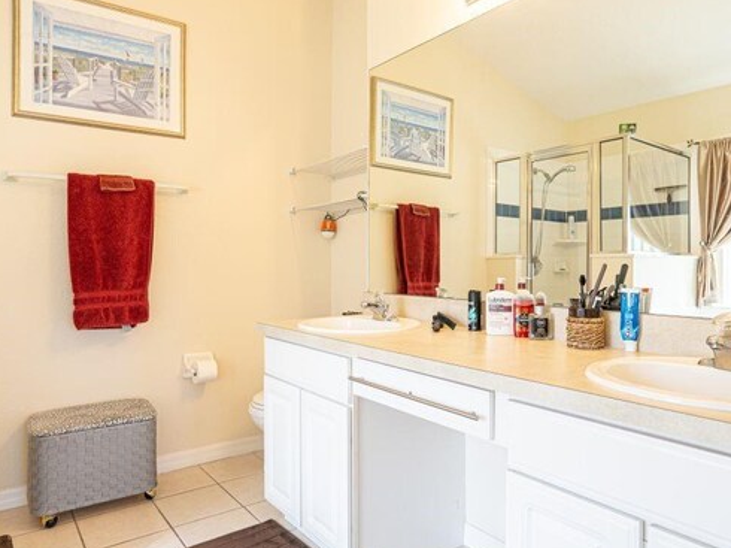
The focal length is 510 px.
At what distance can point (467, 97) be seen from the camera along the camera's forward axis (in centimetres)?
200

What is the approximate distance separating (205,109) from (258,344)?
4.39ft

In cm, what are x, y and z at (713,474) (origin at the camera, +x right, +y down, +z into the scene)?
(56, 32, 81)

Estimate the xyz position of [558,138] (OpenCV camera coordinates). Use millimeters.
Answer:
(641, -451, 1660)

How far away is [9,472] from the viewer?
2.30 metres

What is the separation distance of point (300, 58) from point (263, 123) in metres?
0.49

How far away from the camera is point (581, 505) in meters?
1.00

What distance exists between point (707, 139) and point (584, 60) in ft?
1.65

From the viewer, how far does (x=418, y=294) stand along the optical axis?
228 centimetres

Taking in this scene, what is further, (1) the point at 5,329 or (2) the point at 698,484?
(1) the point at 5,329

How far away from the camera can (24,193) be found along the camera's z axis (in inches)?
90.2

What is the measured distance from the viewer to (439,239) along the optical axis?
215 cm

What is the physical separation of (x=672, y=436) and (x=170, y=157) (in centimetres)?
251

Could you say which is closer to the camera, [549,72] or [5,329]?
[549,72]

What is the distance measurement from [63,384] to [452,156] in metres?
2.05

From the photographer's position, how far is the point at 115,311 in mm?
2382

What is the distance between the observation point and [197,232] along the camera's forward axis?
8.95ft

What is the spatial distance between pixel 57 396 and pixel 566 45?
2.59 metres

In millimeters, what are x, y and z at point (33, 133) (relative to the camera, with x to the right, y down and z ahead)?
(-1499, -636, 2299)

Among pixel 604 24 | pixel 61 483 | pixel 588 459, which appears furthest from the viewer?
pixel 61 483

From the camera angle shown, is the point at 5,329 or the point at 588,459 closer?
the point at 588,459

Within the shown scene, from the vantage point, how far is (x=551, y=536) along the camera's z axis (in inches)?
41.7

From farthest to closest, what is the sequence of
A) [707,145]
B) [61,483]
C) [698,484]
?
[61,483] > [707,145] > [698,484]
